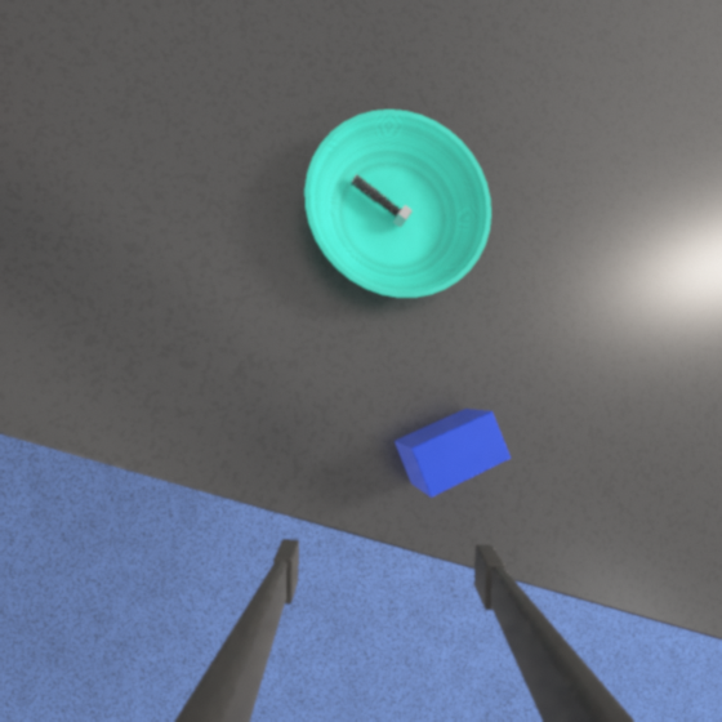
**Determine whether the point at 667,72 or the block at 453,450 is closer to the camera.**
That's the block at 453,450.

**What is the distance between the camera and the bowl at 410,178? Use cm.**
Close to 27.5 centimetres.

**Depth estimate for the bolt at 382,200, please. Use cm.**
The depth is 26.0 centimetres.

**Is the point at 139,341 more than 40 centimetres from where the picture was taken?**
No

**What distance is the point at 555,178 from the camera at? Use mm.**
That's 300 millimetres.

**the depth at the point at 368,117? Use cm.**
Roughly 25.1 centimetres.

